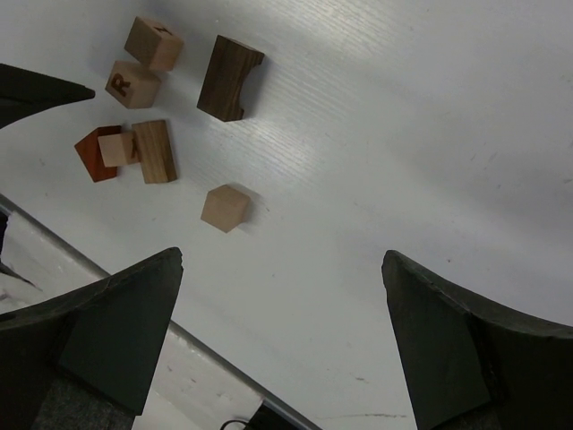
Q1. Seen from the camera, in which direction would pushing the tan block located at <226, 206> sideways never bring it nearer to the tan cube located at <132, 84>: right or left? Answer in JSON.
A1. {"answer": "right"}

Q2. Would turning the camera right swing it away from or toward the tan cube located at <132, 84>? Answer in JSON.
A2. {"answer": "away from"}

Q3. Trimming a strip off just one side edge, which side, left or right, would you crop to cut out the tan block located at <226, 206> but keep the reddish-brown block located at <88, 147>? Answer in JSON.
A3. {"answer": "right"}

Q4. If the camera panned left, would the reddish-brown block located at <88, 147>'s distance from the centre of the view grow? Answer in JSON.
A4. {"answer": "no"}

